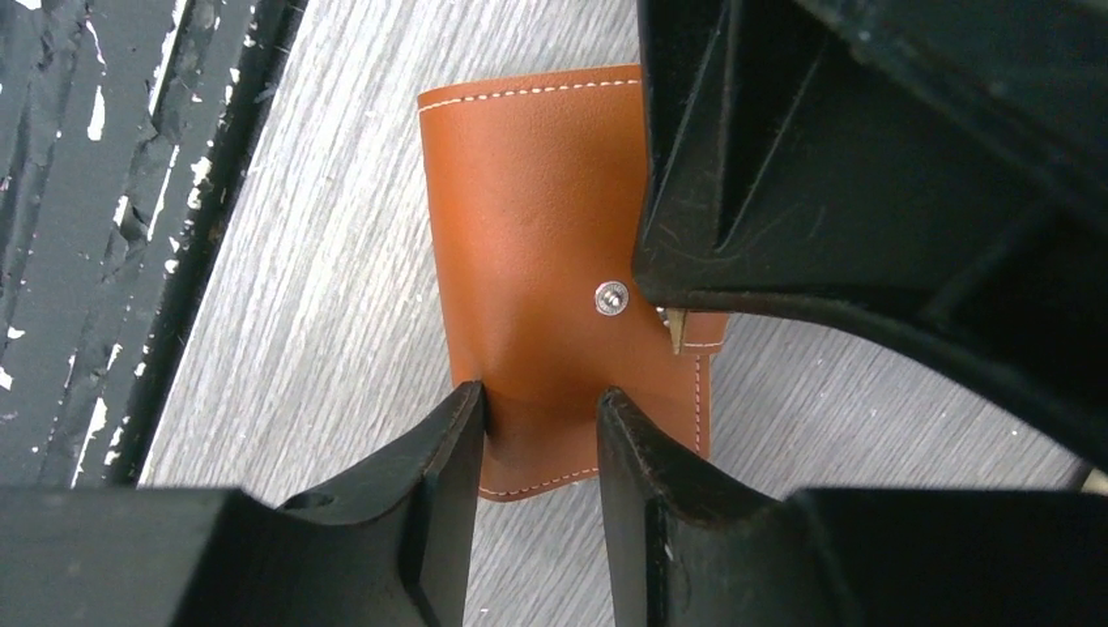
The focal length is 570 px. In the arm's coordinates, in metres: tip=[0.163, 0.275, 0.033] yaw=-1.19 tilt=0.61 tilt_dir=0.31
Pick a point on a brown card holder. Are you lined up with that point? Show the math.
Brown card holder: pixel (532, 137)
Spot straight below the gripper: (535, 388)
Gap right in the picture ≈ -0.002 m
Gap up in the picture ≈ 0.063 m
Picture right, in the arm's axes = (cos(yaw), sin(yaw)) = (cos(-1.19), sin(-1.19)) = (0.372, -0.928)
Picture up, in the arm's axes = (-sin(yaw), cos(yaw)) = (0.928, 0.372)
Move = gap right × picture right + gap up × picture up = -0.002 × (0.372, -0.928) + 0.063 × (0.928, 0.372) = (0.058, 0.025) m
Target = tip + move = (0.163, 0.275) + (0.058, 0.025) = (0.221, 0.300) m
Length of the move = √(0.058² + 0.025²) = 0.063 m
Lined up (within 0.02 m)? 0.063 ≥ 0.02, so no
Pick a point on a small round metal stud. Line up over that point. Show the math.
Small round metal stud: pixel (613, 297)
Spot straight below the gripper: (535, 388)
Gap right in the picture ≈ 0.018 m
Gap up in the picture ≈ 0.026 m
Picture right, in the arm's axes = (cos(yaw), sin(yaw)) = (cos(-1.19), sin(-1.19)) = (0.372, -0.928)
Picture up, in the arm's axes = (-sin(yaw), cos(yaw)) = (0.928, 0.372)
Move = gap right × picture right + gap up × picture up = 0.018 × (0.372, -0.928) + 0.026 × (0.928, 0.372) = (0.031, -0.007) m
Target = tip + move = (0.163, 0.275) + (0.031, -0.007) = (0.194, 0.268) m
Length of the move = √(0.031² + (-0.007)²) = 0.032 m
Lined up already (within 0.02 m)? 0.032 ≥ 0.02, so no
